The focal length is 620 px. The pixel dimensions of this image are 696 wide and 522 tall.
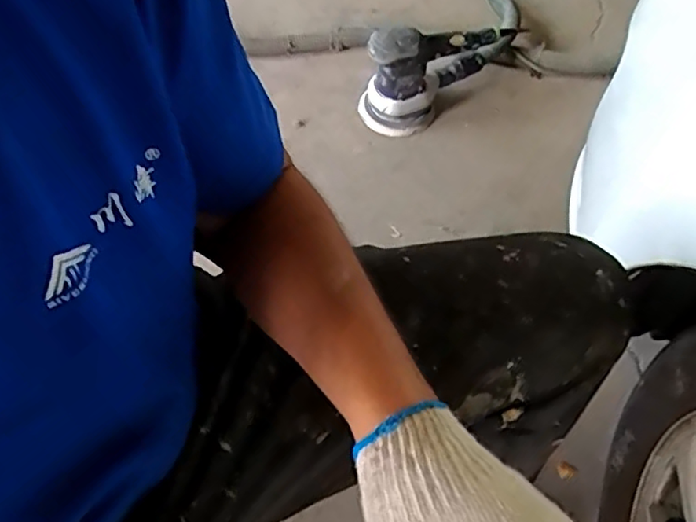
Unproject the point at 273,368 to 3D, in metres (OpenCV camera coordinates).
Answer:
(-0.056, 0.081, 0.468)

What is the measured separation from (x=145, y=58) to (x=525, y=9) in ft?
4.07

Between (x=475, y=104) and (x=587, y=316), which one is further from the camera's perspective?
(x=475, y=104)

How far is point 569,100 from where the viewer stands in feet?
3.91

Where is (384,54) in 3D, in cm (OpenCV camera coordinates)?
(6.1, -34.4, 103.3)

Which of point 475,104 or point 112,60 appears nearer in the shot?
point 112,60

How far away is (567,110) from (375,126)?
0.37 meters

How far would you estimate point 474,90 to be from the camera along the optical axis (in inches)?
47.64

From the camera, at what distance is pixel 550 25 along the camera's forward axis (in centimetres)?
126.4

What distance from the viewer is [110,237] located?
0.953 feet

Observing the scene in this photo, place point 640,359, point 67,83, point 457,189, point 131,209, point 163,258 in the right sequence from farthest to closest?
point 457,189, point 640,359, point 163,258, point 131,209, point 67,83

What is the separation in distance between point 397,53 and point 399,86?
6.9 centimetres

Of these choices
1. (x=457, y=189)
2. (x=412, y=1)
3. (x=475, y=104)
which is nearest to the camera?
(x=457, y=189)

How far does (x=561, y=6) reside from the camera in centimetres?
130.5

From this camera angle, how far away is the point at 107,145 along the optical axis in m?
0.27

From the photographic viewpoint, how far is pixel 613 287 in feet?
1.48

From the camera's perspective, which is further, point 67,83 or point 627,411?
point 627,411

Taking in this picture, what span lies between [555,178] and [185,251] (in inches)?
37.41

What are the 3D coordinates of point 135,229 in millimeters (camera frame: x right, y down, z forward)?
(-103, -15, 301)

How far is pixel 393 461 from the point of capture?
26.2cm

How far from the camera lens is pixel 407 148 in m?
1.14

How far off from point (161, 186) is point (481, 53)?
0.97 m

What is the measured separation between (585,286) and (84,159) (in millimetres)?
347
